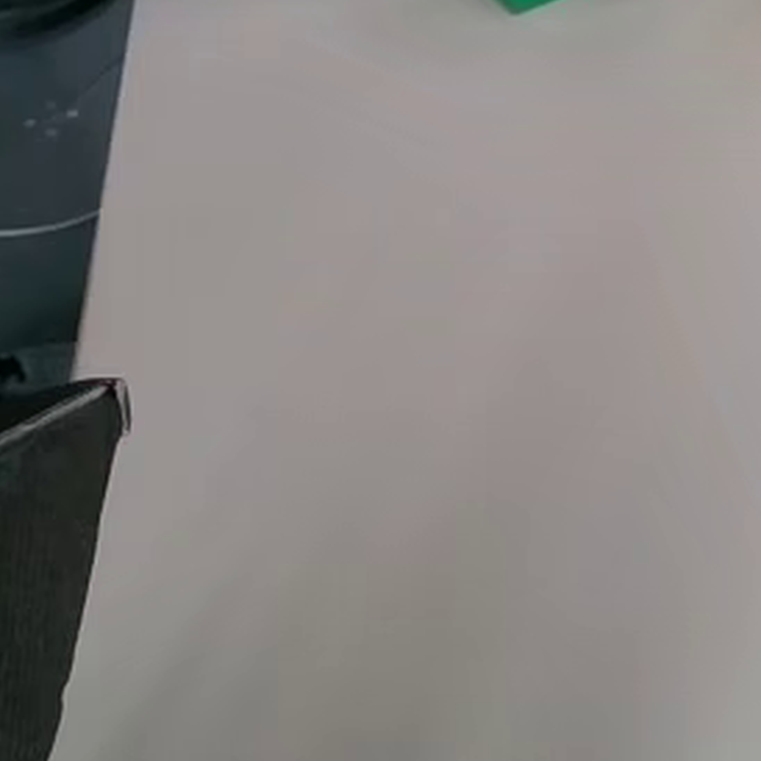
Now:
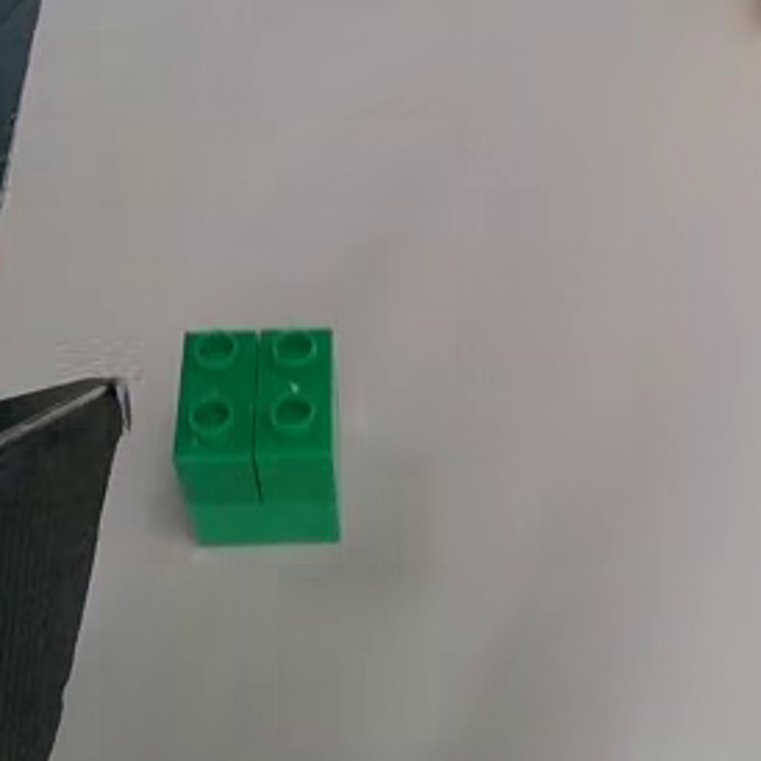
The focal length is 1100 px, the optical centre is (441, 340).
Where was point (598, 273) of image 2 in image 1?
[653, 287]
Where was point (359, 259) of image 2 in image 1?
[427, 286]
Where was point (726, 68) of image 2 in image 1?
out of view
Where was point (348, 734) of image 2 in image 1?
[432, 722]
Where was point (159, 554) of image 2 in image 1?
[254, 563]
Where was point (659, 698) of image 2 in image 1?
[723, 681]
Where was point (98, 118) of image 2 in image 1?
[183, 169]
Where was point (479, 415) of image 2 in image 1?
[544, 424]
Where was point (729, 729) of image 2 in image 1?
out of view
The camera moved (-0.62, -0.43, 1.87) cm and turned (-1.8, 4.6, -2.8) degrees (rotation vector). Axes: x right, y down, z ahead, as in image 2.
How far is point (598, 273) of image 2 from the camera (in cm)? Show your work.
Same point in image 1: (653, 287)
Lens distortion: small
Without the rotation = (653, 287) rotated by (1.8, -4.6, 2.8) degrees = (566, 261)
Disparity in x = 566 - 598 = -32 px
Pixels from centre = 566 - 441 = 125 px
Depth = (focal length × move right - pixels from centre × move ahead) / disparity = (1100 × (-0.62) - 125 × 1.87) / (-32) = (-682 - 233.75) / (-32) = -915.75 / (-32) = 28.6 cm
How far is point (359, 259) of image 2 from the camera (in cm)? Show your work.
Same point in image 1: (427, 286)
Lens distortion: small
Without the rotation = (427, 286) rotated by (1.8, -4.6, 2.8) degrees = (342, 248)
Disparity in x = 342 - 359 = -17 px
Pixels from centre = 342 - 441 = -99 px
Depth = (focal length × move right - pixels from centre × move ahead) / disparity = (1100 × (-0.62) - (-99) × 1.87) / (-17) = (-682 - (-185.13)) / (-17) = -496.87 / (-17) = 29.2 cm
